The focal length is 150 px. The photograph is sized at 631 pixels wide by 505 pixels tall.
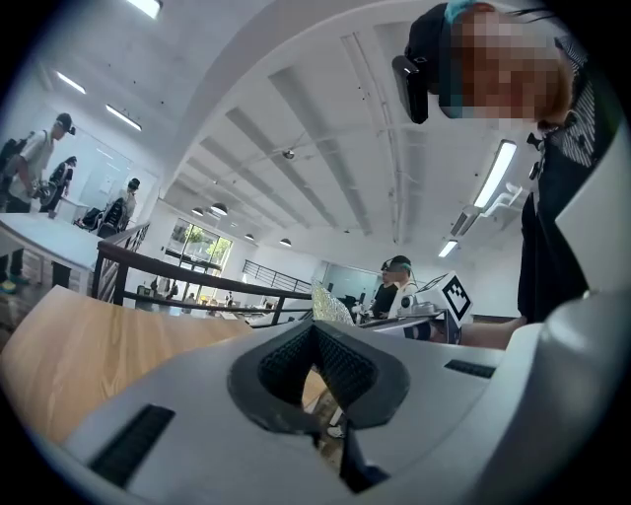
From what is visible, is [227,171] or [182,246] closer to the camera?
[227,171]

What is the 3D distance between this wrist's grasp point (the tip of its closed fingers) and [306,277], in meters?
6.608

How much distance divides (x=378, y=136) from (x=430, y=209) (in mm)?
2300

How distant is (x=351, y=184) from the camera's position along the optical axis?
3394 millimetres

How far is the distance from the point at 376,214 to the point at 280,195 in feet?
10.916

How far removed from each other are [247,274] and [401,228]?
7.045 m

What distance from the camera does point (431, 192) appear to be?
8.116ft

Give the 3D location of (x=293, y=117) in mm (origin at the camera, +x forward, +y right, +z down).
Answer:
(2069, -355, -2254)

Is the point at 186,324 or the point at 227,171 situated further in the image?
the point at 227,171

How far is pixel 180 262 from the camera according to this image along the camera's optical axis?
18.452 ft

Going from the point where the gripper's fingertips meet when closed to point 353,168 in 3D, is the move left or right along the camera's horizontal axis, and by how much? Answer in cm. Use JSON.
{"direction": "right", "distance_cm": 82.1}

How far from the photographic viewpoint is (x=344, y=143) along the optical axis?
7.614 ft

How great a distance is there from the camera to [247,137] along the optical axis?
255.2cm

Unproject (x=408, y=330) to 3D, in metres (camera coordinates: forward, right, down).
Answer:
(0.139, 0.108, 0.094)

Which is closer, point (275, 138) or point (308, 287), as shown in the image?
point (275, 138)

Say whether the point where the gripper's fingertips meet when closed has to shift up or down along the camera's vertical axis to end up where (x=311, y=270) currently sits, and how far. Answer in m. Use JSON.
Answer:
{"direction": "down", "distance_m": 0.955}

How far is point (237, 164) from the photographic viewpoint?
3.694 metres

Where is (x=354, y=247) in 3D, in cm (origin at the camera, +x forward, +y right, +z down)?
(589.4, 164.0, -4.7)

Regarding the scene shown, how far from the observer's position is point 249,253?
24.367 feet

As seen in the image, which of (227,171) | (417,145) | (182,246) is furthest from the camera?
(182,246)

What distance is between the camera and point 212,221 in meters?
6.273

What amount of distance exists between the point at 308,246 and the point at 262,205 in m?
2.632

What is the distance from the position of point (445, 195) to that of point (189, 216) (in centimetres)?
893.0

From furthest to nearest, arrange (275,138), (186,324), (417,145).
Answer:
(275,138) > (417,145) > (186,324)

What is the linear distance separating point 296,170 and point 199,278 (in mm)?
3548

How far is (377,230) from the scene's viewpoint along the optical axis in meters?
5.294

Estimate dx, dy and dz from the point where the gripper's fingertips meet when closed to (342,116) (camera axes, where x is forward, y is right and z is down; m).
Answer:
(1.704, 0.430, -2.064)
